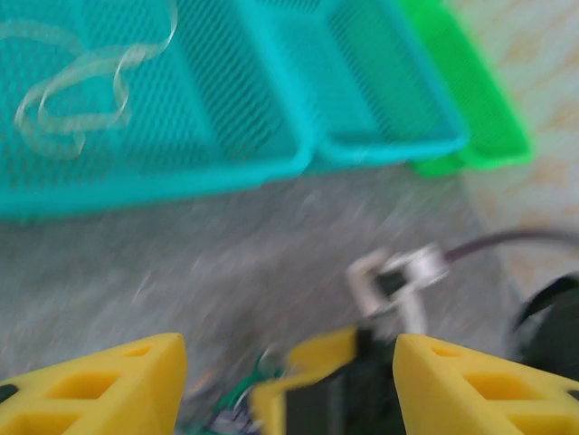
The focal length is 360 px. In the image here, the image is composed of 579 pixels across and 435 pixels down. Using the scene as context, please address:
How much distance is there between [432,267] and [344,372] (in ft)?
0.27

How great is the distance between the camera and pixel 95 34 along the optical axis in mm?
361

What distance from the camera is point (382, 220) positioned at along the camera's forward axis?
479 millimetres

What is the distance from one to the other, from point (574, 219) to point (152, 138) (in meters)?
0.66

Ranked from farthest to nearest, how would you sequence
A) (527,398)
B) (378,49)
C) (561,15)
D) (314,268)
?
1. (561,15)
2. (378,49)
3. (314,268)
4. (527,398)

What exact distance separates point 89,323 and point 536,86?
2.403ft

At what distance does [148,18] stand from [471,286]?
0.56 meters

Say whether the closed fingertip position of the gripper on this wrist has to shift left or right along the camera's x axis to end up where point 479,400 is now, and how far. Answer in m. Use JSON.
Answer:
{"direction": "right", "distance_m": 0.032}

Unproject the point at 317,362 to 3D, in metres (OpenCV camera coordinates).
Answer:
(0.026, 0.116, 0.287)

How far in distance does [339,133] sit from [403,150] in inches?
5.58

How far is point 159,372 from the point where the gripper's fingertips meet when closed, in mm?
33

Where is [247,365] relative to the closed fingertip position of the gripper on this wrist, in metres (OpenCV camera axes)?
(-0.034, 0.094, 0.218)

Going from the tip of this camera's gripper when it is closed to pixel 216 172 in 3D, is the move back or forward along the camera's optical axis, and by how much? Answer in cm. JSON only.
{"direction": "forward", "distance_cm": 15.4}

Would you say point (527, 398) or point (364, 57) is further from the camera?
point (364, 57)

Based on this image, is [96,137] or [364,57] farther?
[364,57]

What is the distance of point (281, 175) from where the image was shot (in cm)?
27.9

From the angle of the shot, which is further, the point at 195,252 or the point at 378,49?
the point at 378,49

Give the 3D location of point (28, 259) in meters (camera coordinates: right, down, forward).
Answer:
(-0.190, 0.030, 0.261)

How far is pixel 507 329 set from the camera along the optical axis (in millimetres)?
527

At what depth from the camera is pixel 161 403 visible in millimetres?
79

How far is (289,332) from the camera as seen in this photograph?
13.58 inches

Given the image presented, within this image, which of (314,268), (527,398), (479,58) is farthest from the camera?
(479,58)

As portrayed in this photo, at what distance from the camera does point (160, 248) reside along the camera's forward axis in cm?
31.4

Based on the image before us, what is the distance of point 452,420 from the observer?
6.4 cm

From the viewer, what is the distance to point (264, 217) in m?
0.38

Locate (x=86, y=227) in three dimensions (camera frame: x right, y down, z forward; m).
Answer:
(-0.163, 0.008, 0.289)

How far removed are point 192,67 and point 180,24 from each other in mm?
56
